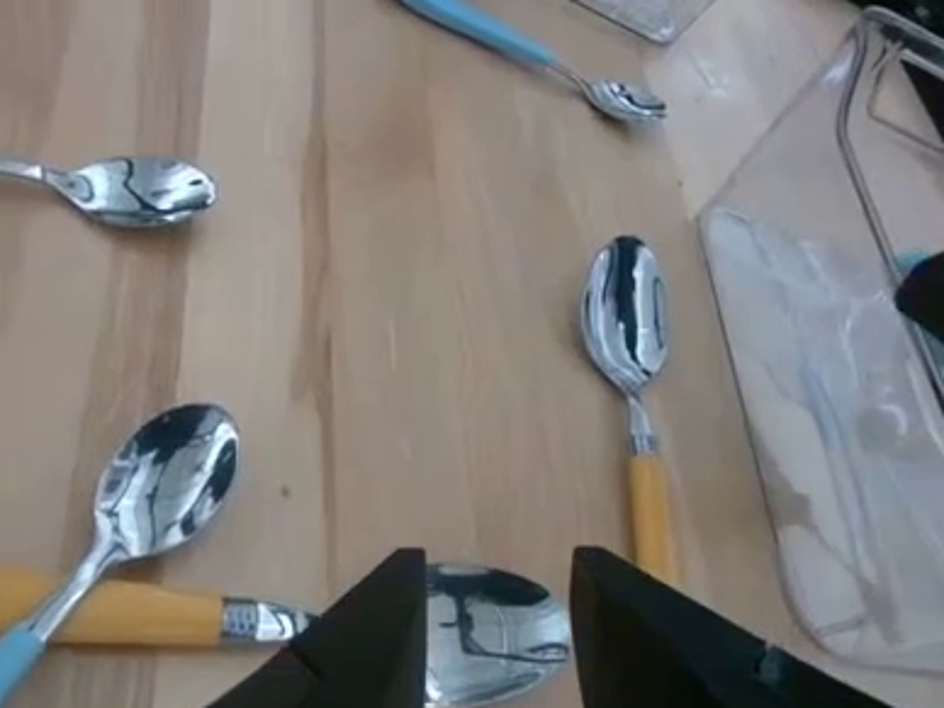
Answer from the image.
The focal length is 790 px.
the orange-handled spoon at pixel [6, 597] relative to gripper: left by 10.6 cm / down by 4.1 cm / forward by 5.8 cm
